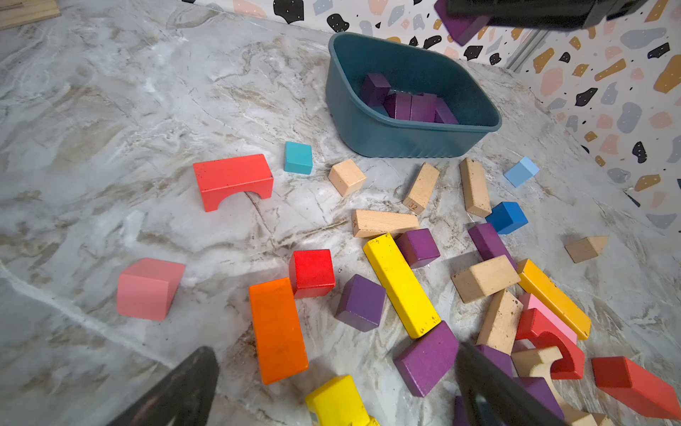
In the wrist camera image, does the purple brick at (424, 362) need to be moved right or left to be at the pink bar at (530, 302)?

right

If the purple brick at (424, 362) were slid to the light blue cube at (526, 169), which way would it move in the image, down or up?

up

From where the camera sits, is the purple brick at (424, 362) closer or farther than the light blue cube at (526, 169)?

closer

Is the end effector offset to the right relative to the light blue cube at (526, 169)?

nope

